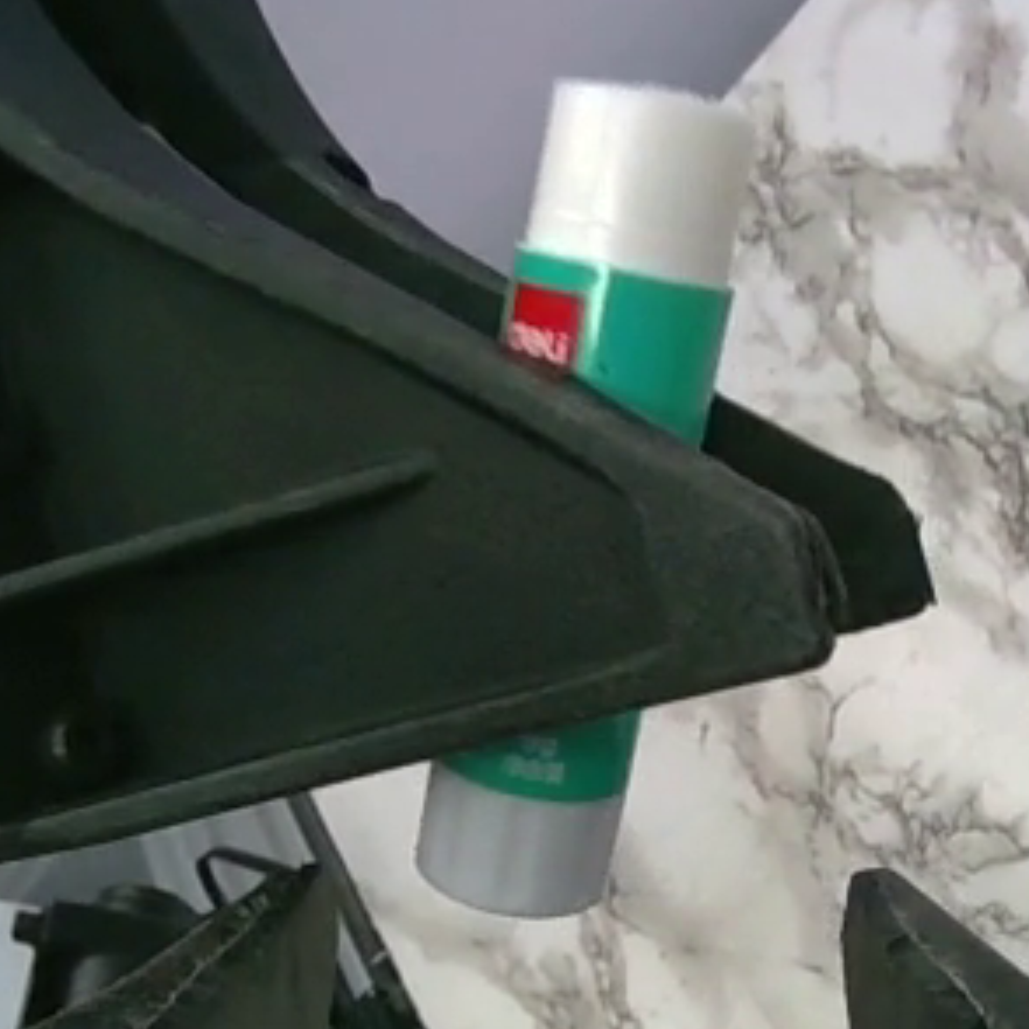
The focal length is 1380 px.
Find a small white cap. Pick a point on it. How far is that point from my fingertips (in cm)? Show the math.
Where the fingertips would meet: at (583, 901), depth ≈ 14.9 cm
Small white cap: at (645, 166), depth ≈ 11.3 cm
Forward = object depth - fingertip depth = 11.3 - 14.9 = -3.6 cm
Right of the fingertips ≈ 0.7 cm
Down from the fingertips ≈ -6.5 cm
Total distance = √(forward² + right² + down²) = √((-3.6)² + 0.7² + (-6.5)²) = 7.5 cm
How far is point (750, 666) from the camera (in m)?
0.11
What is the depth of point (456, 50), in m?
0.64
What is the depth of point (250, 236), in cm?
11.4
